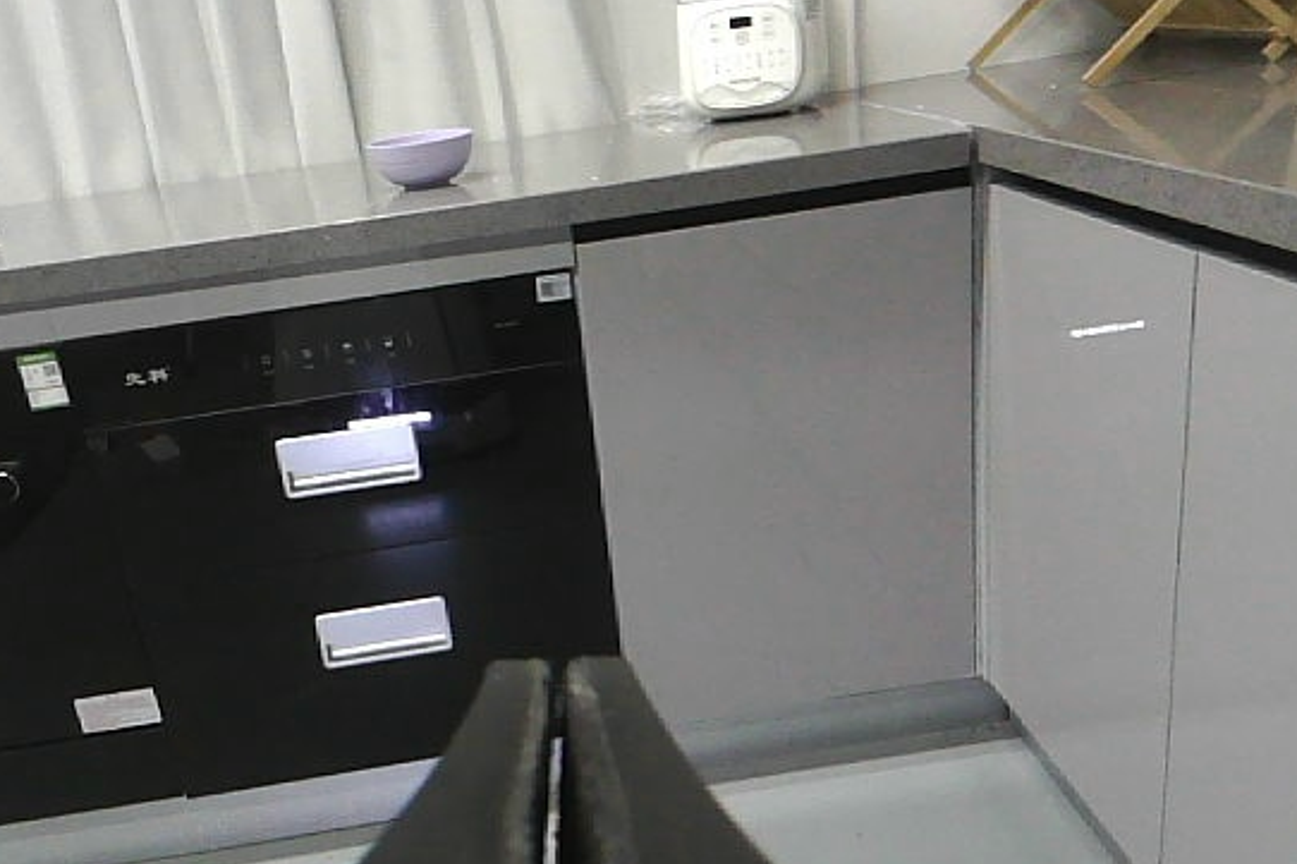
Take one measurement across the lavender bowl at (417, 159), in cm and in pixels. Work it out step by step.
Physical span: about 11.9 cm
Edges: (373, 166), (471, 152)
Span in pixels = sqrt((471 - 373)^2 + (166 - 152)^2) = 99 px
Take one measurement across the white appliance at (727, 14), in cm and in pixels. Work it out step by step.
Physical span: about 18.9 cm
Edges: (677, 17), (818, 10)
Span in pixels = sqrt((818 - 677)^2 + (17 - 10)^2) = 141 px
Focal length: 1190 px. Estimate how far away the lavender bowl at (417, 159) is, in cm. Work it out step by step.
Distance from the camera = focal length * physical span / span in pixels = 1190 * 11.9 / 99 = 143.0 cm
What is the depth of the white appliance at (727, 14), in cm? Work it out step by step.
Distance from the camera = focal length * physical span / span in pixels = 1190 * 18.9 / 141 = 159.5 cm
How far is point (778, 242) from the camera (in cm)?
135.3
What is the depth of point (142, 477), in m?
1.41
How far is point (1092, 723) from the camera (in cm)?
126.4
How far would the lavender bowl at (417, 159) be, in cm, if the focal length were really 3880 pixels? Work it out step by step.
Distance from the camera = focal length * physical span / span in pixels = 3880 * 11.9 / 99 = 466.4 cm
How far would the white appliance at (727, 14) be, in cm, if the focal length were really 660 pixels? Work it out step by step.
Distance from the camera = focal length * physical span / span in pixels = 660 * 18.9 / 141 = 88.5 cm
